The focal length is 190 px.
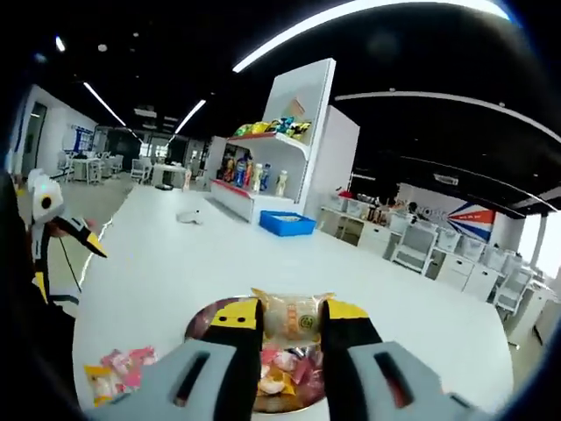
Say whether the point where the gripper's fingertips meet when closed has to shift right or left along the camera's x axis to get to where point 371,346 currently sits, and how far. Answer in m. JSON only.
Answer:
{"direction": "right", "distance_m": 0.020}

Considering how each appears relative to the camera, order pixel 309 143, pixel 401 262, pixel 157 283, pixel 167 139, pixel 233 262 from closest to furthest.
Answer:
pixel 157 283 < pixel 233 262 < pixel 309 143 < pixel 401 262 < pixel 167 139

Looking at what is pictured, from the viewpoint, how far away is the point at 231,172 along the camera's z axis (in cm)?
141.6

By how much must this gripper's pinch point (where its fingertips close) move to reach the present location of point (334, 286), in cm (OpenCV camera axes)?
(13.0, 17.8, 40.1)

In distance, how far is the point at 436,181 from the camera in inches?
193.72

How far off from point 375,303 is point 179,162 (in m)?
7.393

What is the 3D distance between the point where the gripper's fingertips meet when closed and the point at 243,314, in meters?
0.059

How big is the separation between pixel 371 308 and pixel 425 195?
27.122 ft

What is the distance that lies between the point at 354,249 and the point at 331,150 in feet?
7.846

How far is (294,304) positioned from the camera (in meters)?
0.098

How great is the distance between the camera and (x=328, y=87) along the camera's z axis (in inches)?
43.55

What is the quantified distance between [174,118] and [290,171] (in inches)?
253.38

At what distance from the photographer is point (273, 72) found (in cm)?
246.6

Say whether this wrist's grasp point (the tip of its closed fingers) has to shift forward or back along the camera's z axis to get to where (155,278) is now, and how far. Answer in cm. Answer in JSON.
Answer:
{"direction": "forward", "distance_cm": 20.8}

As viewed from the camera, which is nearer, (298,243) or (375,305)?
(375,305)

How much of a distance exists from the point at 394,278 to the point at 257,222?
75.9 centimetres

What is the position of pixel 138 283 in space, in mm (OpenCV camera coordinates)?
(-341, 164, 289)

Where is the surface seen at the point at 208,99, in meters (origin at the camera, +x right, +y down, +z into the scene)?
(-2.005, -2.776, 3.662)

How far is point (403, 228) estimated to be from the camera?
1878 millimetres

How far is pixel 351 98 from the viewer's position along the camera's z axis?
2.647 m

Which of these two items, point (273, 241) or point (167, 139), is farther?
point (167, 139)

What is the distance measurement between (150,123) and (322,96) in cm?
700.6

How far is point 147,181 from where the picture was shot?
4.444 m

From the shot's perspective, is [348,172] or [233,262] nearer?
[233,262]

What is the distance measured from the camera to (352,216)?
252.5 cm

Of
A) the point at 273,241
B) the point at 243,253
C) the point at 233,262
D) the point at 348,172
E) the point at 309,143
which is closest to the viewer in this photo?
the point at 233,262

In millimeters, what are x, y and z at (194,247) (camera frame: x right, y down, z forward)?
(-320, 123, 557)
